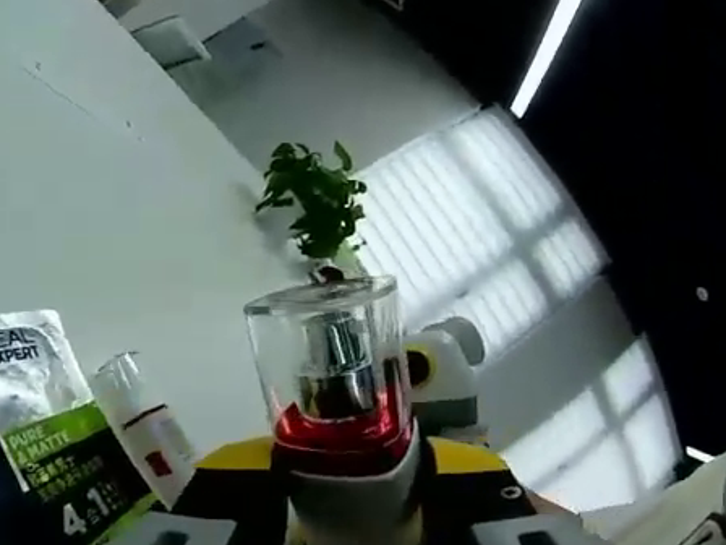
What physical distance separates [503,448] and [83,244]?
9.365ft

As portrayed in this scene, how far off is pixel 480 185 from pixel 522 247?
0.594m

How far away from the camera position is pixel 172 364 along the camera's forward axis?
0.828 ft

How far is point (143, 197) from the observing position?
14.04 inches

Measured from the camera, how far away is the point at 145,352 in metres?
0.226

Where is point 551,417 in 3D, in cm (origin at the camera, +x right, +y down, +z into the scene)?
(156.1, 117.2, 232.0)

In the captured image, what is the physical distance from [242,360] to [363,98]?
2780mm

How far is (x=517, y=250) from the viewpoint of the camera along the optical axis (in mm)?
2514

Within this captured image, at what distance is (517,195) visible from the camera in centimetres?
256.2

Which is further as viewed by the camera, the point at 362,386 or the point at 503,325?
the point at 503,325

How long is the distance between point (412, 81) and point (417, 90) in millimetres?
99

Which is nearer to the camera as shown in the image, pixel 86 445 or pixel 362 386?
pixel 362 386

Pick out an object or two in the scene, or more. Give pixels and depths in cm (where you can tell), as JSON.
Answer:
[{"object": "potted plant", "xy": [311, 205], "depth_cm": 92.7}, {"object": "white pump bottle", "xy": [350, 521], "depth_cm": 7.9}, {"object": "small clear-capped bottle", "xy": [148, 424]}]

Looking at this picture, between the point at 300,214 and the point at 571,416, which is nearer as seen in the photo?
the point at 300,214

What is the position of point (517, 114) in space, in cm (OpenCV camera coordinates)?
(120.7, -123.6, 227.1)

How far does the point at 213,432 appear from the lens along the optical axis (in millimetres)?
246

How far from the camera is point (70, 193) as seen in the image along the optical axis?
8.51 inches

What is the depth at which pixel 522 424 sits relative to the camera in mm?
2324
